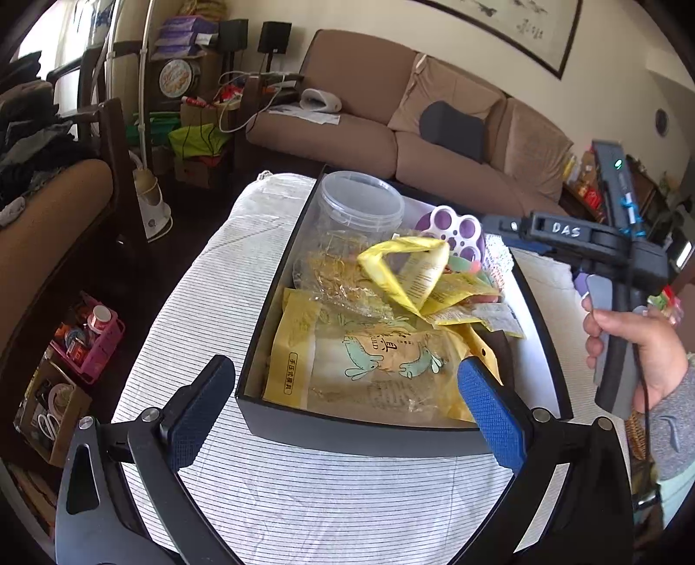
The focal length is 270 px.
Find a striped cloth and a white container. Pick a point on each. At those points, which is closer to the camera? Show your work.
Striped cloth: at (278, 503), depth ≈ 16.2 cm
White container: at (360, 203), depth ≈ 30.3 cm
Comparison: 16.2 < 30.3
Closer to the camera: striped cloth
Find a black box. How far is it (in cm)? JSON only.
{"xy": [276, 422], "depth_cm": 14.7}
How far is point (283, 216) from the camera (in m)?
0.427
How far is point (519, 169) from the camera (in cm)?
124.6
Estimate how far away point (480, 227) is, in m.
0.369
